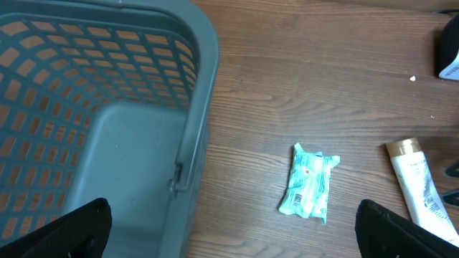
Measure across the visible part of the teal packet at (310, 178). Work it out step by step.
Physical size ~ 11.3 cm
Opposite edges: (302, 216), (317, 153)
Size in the image = sqrt((317 - 302)**2 + (216 - 153)**2) = 65 px
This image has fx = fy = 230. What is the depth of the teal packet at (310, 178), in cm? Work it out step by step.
Distance from the camera = focal length * physical size / size in the image = 230 * 11.3 / 65 = 40.0 cm
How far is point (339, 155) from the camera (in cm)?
44.4
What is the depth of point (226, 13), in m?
0.540
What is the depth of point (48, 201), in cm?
37.4
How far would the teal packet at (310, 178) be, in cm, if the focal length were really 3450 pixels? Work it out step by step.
Distance from the camera = focal length * physical size / size in the image = 3450 * 11.3 / 65 = 599.8 cm
